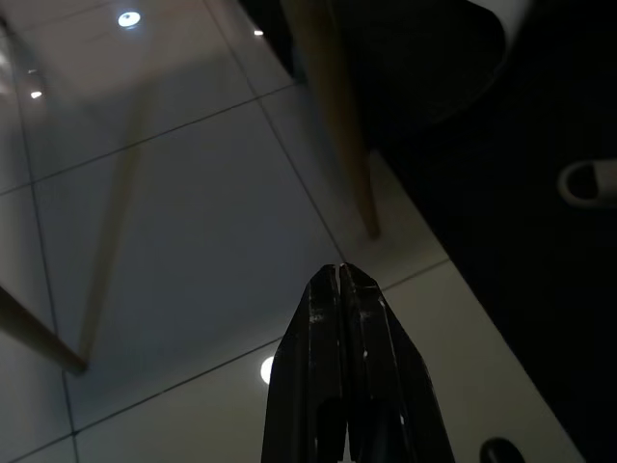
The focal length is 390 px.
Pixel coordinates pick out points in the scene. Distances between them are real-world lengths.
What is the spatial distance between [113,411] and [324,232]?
0.515m

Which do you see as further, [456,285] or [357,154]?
[456,285]

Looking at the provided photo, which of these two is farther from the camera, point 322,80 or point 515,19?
point 515,19

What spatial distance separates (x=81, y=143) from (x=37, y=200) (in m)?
0.160

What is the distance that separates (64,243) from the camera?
80.7 centimetres

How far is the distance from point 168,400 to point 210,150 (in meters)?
0.521

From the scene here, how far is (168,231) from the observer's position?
2.665 ft

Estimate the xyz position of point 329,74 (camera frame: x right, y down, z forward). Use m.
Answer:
(0.025, -0.183, 0.449)

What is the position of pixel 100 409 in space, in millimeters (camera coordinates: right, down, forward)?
(-374, 319, 691)

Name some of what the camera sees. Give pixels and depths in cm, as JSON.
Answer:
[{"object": "wooden table leg", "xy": [333, 105], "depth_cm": 48.5}]

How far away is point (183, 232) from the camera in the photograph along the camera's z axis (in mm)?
811

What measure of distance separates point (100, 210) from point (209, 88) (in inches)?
15.09

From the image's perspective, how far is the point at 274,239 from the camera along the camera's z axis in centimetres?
80.7

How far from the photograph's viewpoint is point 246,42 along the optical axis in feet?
3.226

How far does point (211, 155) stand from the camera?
2.849 ft

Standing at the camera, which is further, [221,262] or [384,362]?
[221,262]

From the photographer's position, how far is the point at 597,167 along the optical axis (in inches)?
30.53

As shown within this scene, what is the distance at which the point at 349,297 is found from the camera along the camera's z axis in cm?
8.7
